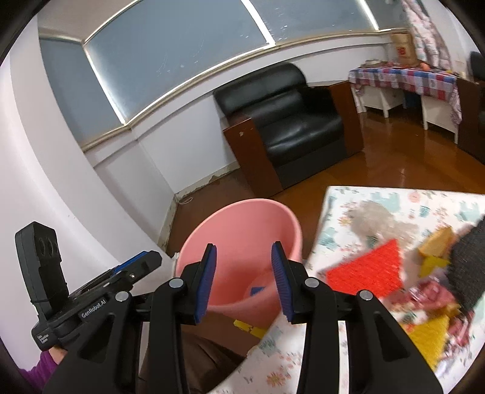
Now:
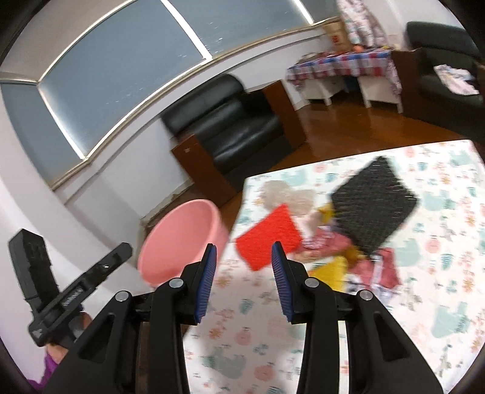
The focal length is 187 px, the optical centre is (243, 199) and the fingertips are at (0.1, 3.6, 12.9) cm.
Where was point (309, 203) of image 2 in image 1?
[409, 239]
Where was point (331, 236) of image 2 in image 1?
[438, 290]
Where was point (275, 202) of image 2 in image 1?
[377, 232]
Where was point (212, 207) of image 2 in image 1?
[292, 215]
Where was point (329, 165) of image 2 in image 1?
[422, 197]
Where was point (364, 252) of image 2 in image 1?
[461, 312]
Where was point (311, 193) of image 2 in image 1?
[415, 230]
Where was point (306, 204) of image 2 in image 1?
[405, 240]
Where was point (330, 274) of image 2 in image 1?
[434, 334]
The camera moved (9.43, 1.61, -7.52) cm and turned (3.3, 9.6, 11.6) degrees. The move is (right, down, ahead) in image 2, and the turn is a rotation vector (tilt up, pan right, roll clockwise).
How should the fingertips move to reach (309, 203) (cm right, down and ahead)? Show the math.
Match in image 1: (409, 239)
Lens distortion: too large to triangulate
Depth by eye ≈ 27.1 cm
Right of the camera ≈ 10.1 cm
Down from the camera ≈ 0.5 cm
From the fingertips = (right, down, depth) - fingertips = (10.1, 0.5, 27.1) - (0.1, 3.6, 12.9) = (10.0, -3.1, 14.2) cm
Between the fingers? no
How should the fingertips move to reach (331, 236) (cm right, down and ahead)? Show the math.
Match in image 1: (438, 290)
Lens distortion: too large to triangulate
Depth by eye ≈ 19.2 cm
Right of the camera ≈ 10.0 cm
Down from the camera ≈ 4.1 cm
From the fingertips = (right, down, depth) - fingertips = (10.0, 4.1, 19.2) - (0.1, 3.6, 12.9) = (9.9, 0.5, 6.3) cm
Between the fingers? no
